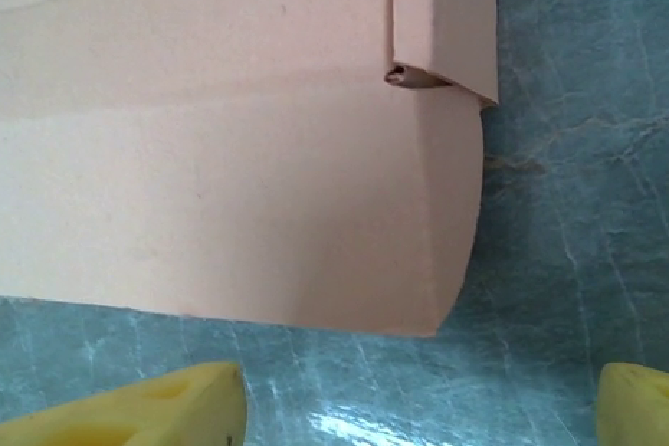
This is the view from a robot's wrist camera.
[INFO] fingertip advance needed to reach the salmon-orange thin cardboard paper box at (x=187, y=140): 2.6 centimetres
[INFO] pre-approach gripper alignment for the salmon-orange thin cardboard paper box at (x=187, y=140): 4.2 centimetres to the left; 3.4 centimetres up
